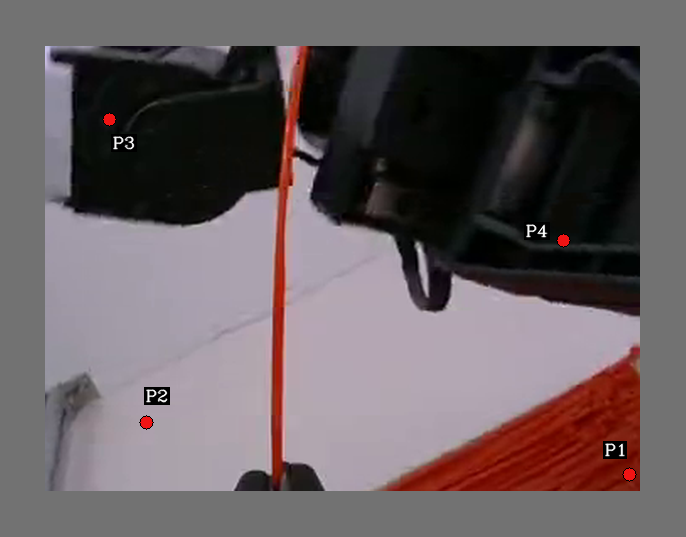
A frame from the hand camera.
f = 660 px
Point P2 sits 74.0 centimeters from the camera.
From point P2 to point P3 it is 59.3 centimeters.
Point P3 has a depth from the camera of 21.2 centimeters.
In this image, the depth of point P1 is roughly 45.0 centimeters.
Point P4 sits 14.8 centimeters from the camera.
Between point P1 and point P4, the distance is 36.1 centimeters.
